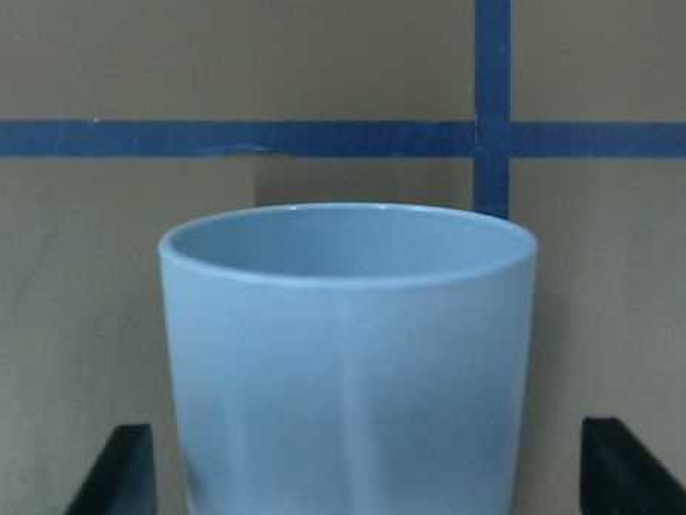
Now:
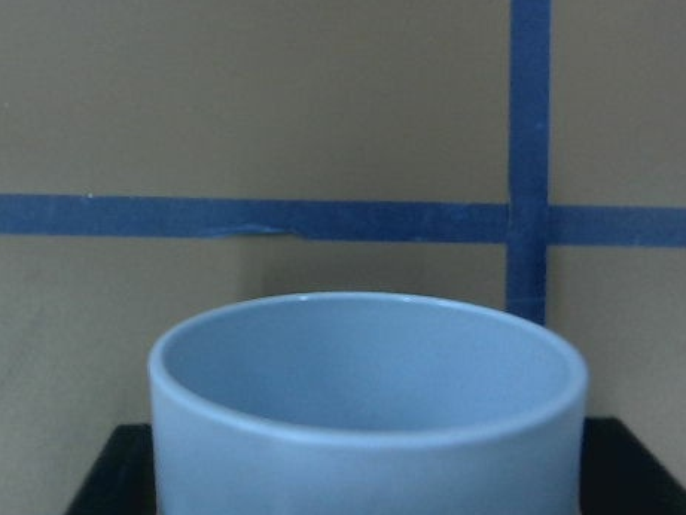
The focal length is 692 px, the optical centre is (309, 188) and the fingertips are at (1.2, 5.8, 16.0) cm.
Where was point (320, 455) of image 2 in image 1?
[309, 296]
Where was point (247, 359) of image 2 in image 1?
[244, 261]
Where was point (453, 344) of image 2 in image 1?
[426, 244]
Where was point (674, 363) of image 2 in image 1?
[624, 261]
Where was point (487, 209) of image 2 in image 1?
[455, 126]
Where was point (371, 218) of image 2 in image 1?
[351, 136]
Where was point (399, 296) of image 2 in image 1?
[378, 205]
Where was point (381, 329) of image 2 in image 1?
[362, 234]
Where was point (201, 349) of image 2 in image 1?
[204, 244]
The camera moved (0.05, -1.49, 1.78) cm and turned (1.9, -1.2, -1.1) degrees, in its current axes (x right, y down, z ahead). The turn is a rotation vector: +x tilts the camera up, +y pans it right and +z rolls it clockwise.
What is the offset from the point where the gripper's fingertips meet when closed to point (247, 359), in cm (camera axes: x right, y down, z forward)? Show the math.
Match in image 1: (244, 261)
Lens distortion: small
Corrected for the turn = (244, 261) rotated by (-1.9, 1.2, 1.1) degrees = (257, 283)
Disparity in y = 283 - 359 = -76 px
Pixels from centre = 283 - 188 = 95 px
Depth = (focal length * move down - pixels from centre * move ahead) / disparity = (692 * (-1.49) - 95 * 1.78) / (-76) = (-1031.08 - 169.1) / (-76) = -1200.18 / (-76) = 15.8 cm
Right of the camera = (x - centre x) * depth / focal length = (247 - 309) * 15.8 / 692 = -1.4 cm
Down from the camera = (y - centre y) * depth / focal length = (359 - 188) * 15.8 / 692 = 3.9 cm
From the fingertips = (right, down, depth) - fingertips = (-1.4, 3.9, 15.8) - (1.2, 5.8, 16.0) = (-2.6, -1.9, -0.2) cm
Would the fingertips close on that exact spot? no
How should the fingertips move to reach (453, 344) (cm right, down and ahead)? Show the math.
Match in image 1: (426, 244)
Lens distortion: small
Corrected for the turn = (426, 244) rotated by (-1.9, 1.2, 1.1) degrees = (440, 270)
Disparity in y = 270 - 344 = -74 px
Pixels from centre = 270 - 188 = 82 px
Depth = (focal length * move down - pixels from centre * move ahead) / disparity = (692 * (-1.49) - 82 * 1.78) / (-74) = (-1031.08 - 145.96) / (-74) = -1177.04 / (-74) = 15.9 cm
Right of the camera = (x - centre x) * depth / focal length = (453 - 309) * 15.9 / 692 = 3.3 cm
Down from the camera = (y - centre y) * depth / focal length = (344 - 188) * 15.9 / 692 = 3.6 cm
From the fingertips = (right, down, depth) - fingertips = (3.3, 3.6, 15.9) - (1.2, 5.8, 16.0) = (2.1, -2.2, -0.1) cm
Would the fingertips close on that exact spot? no
